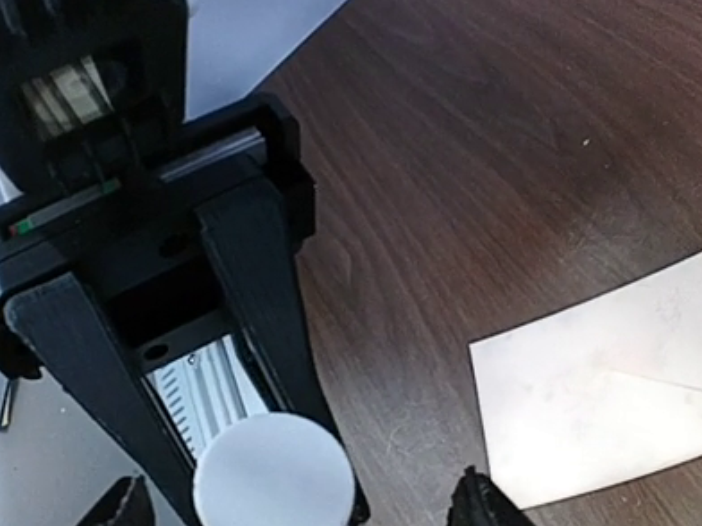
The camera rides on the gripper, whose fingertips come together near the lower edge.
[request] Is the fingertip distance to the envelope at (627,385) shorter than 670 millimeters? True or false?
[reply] True.
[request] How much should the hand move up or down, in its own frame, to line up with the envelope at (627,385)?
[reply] 133 millimeters down.
